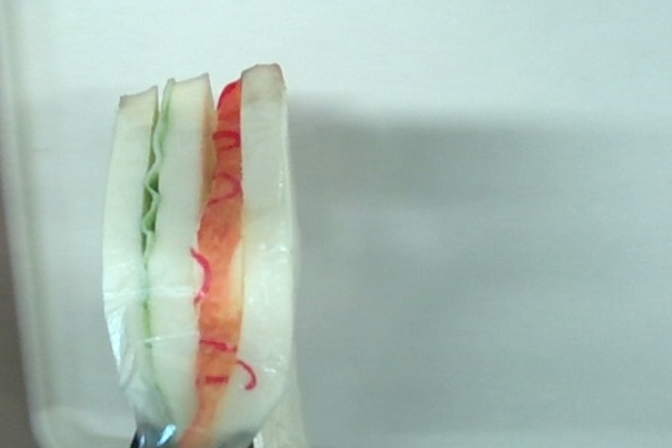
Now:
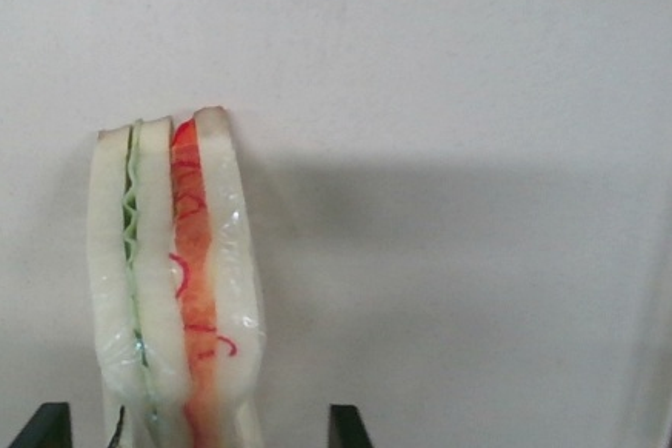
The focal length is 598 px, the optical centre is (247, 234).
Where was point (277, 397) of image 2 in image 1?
[509, 318]
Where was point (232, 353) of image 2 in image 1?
moved
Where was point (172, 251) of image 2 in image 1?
moved
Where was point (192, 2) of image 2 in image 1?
out of view
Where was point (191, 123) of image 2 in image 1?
moved
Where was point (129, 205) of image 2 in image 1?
moved
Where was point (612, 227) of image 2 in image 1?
out of view
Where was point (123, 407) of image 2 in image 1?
moved
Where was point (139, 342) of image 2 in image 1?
moved
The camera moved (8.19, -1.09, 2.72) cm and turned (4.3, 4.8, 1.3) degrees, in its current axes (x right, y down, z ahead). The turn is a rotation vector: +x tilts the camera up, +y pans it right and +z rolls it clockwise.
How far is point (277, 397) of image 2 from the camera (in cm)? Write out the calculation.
In image 1: (509, 318)
Lens distortion: small
Corrected for the turn = (509, 318) rotated by (-4.3, -4.8, -1.3) degrees = (456, 356)
Shift in x = 456 - 277 = 179 px
Pixels from centre = 456 - 247 = 209 px
Depth = (focal length × move right - pixels from centre × move ahead) / shift = (598 × 8.19 - 209 × 2.72) / 179 = (4897.62 - 568.48) / 179 = 4329.14 / 179 = 24.2 cm
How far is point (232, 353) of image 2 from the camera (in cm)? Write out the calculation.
In image 1: it moved, so can't triangulate
Estimated depth ≈ 15.6 cm
